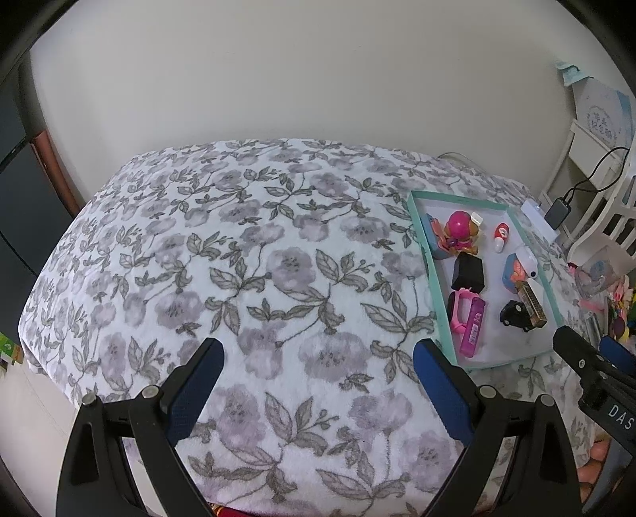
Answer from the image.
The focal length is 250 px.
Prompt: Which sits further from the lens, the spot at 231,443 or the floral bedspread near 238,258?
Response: floral bedspread near 238,258

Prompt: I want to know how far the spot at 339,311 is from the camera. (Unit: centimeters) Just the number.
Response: 28.5

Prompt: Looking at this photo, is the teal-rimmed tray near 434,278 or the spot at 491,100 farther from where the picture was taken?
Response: spot at 491,100

